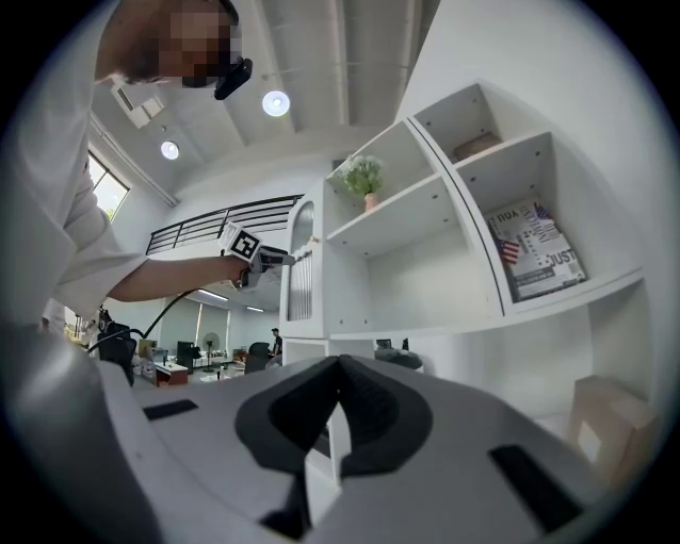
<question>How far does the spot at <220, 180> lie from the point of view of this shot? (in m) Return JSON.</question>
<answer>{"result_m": 3.240}</answer>
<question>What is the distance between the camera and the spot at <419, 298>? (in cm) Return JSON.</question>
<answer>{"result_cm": 49.8}</answer>
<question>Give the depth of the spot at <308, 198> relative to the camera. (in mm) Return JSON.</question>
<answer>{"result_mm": 693}</answer>
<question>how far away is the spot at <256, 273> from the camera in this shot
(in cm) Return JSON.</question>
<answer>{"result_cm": 39.0}</answer>
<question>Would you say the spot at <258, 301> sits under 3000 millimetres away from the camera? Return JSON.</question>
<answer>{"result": false}</answer>
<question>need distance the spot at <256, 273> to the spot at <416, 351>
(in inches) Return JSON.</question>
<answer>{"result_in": 54.9}</answer>
